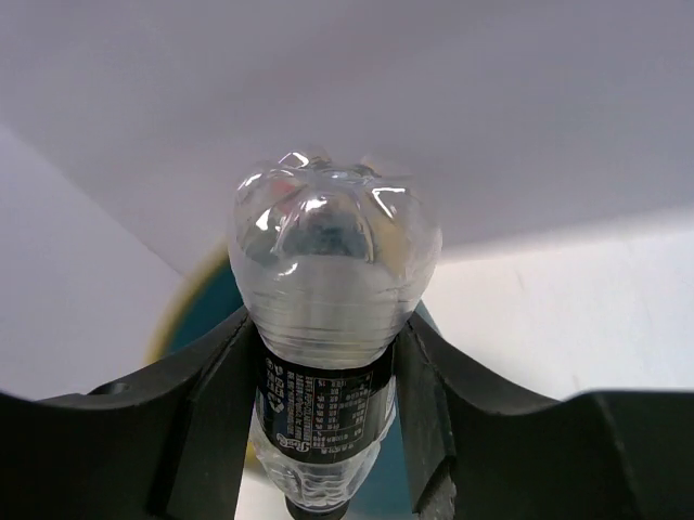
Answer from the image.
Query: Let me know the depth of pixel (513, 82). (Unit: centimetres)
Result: The depth is 43.3 centimetres.
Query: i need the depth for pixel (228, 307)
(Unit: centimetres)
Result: Its depth is about 44.3 centimetres.
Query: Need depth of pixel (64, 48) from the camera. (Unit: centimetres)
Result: Depth: 56.5 centimetres.
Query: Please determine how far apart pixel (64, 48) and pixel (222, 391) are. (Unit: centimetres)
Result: Straight line: 67.0 centimetres.
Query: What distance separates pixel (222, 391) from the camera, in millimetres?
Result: 95 millimetres or so.
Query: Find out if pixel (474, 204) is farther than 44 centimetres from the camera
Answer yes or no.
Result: Yes
